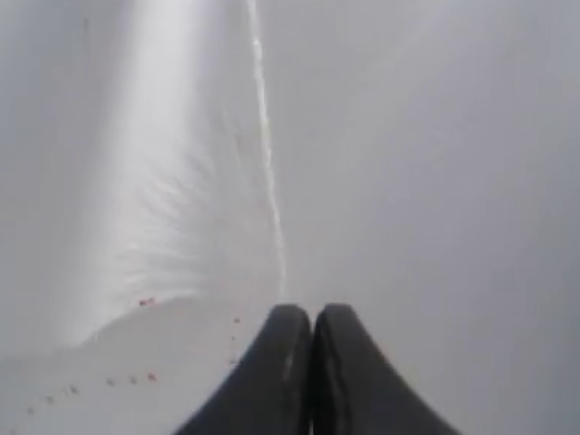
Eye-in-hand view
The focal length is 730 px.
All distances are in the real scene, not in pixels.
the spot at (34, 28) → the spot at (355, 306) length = 39.3 cm
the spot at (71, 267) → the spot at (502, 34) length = 44.3 cm
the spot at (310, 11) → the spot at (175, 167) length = 19.0 cm
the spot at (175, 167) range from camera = 68.3 cm
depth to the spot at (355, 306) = 71.8 cm
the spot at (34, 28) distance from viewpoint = 65.3 cm
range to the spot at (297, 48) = 66.6 cm
